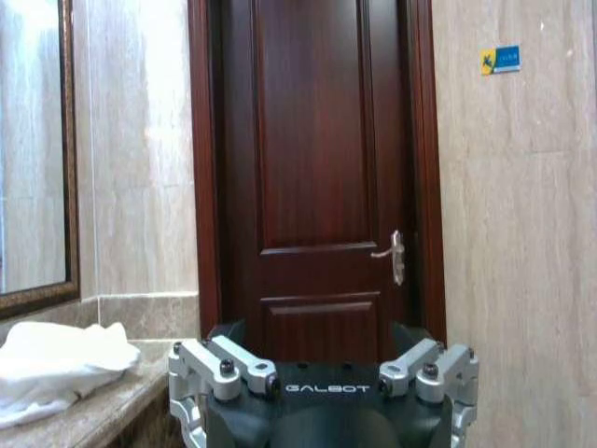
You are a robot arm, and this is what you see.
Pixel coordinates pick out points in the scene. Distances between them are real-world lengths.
spatial distance the point at (487, 331) to the point at (451, 95) ... 57.6 cm
sensor-to-point at (487, 331) distance ... 95.5 cm
farther of the point at (310, 388) and the point at (451, 95) ... The point at (451, 95)
the point at (220, 305) depth estimate ... 100.3 cm
the point at (328, 167) depth value ... 108.7 cm
